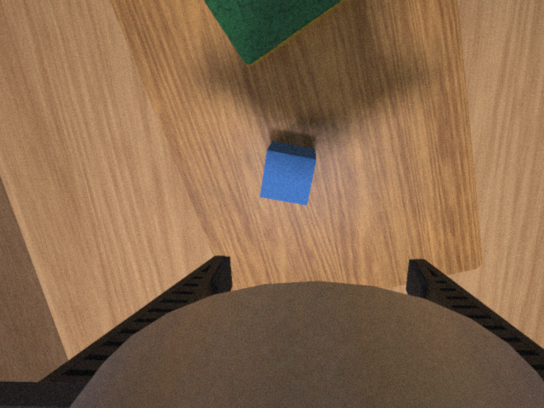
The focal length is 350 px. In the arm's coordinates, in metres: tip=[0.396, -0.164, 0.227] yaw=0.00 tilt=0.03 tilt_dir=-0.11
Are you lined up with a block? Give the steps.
Block: at (288, 172)
Spot straight below the gripper: (313, 166)
Gap right in the picture ≈ -0.017 m
Gap up in the picture ≈ 0.003 m
Picture right, in the arm's axes = (cos(yaw), sin(yaw)) = (cos(0.00), sin(0.00)) = (1.000, 0.000)
Picture up, in the arm's axes = (-sin(yaw), cos(yaw)) = (0.000, 1.000)
Move = gap right * picture right + gap up * picture up = -0.017 * (1.000, 0.000) + 0.003 * (0.000, 1.000) = (-0.017, 0.003) m
New position = tip + move = (0.396, -0.164) + (-0.017, 0.003) = (0.379, -0.161) m
Distance to move = sqrt((-0.017)^2 + 0.003^2) = 0.017 m
Lined up (within 0.02 m)? 0.017 < 0.02, so yes
